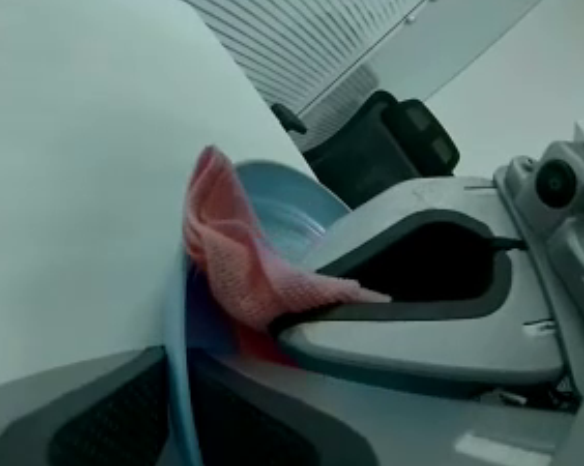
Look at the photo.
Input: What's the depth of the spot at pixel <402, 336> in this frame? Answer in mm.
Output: Roughly 103 mm.
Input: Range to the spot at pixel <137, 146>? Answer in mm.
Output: Roughly 164 mm.
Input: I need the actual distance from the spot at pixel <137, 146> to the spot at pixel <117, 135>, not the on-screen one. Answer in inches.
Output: Roughly 0.6 in.
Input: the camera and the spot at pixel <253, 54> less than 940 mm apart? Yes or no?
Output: Yes.
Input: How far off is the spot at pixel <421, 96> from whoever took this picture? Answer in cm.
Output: Roughly 191.2 cm.
